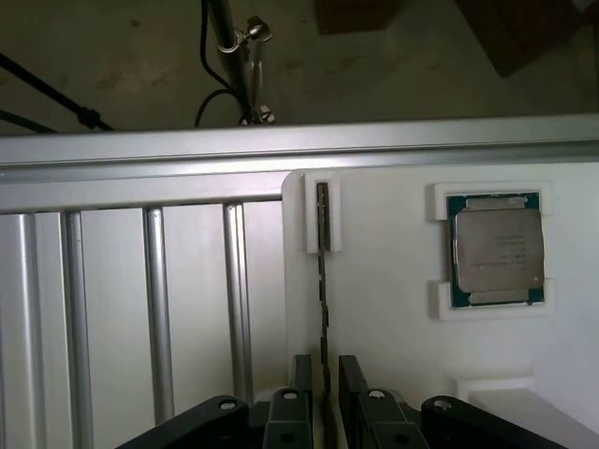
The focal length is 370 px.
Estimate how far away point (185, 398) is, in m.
0.18
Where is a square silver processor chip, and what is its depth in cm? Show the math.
Location: (500, 252)
Opposite edges: (454, 252), (543, 250)
Span in the image = √((543 − 454)² + (252 − 250)²) = 89 px
Actual span ≈ 4.2 cm
Depth = focal length × actual span ÷ span in the image = 370 × 4.2 ÷ 89 = 17.5 cm
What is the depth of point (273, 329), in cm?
18.4
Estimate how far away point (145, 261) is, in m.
0.18
